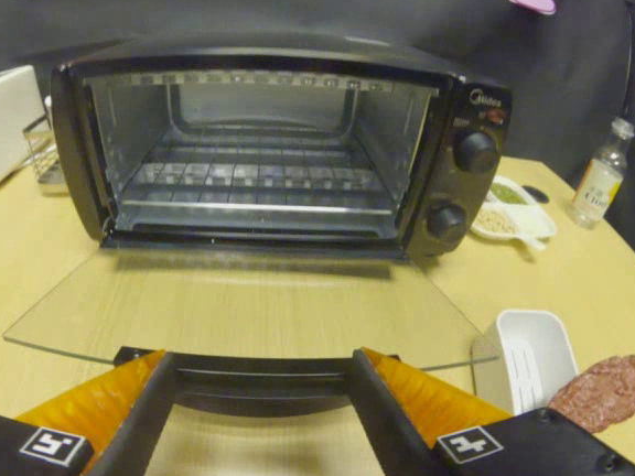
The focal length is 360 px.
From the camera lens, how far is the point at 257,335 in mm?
250

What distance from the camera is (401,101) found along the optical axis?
0.953 feet

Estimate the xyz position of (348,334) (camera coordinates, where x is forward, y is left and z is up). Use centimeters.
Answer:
(26.4, -2.6, -8.5)

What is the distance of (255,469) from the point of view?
0.162 meters

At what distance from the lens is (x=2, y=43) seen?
0.364 metres

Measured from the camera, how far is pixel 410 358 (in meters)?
0.250

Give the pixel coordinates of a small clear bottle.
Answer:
[600, 176]

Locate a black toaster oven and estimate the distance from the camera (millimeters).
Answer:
[475,180], 270 millimeters

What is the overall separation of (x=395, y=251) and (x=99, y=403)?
0.892 feet

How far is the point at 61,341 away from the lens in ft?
0.671

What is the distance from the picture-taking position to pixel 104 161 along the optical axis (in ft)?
0.784

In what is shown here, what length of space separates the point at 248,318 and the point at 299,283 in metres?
0.061

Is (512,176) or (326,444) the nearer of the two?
(326,444)

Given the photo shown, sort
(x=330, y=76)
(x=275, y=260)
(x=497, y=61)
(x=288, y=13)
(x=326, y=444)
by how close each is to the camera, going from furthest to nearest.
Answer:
(x=497, y=61)
(x=288, y=13)
(x=275, y=260)
(x=330, y=76)
(x=326, y=444)

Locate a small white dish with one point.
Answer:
(528,356)

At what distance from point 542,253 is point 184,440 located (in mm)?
437

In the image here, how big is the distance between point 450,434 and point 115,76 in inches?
10.98

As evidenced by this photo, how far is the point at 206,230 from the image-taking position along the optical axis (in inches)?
11.58

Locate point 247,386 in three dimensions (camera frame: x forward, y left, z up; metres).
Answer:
(0.145, 0.029, -0.077)

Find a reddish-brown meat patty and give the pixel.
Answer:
(610, 389)
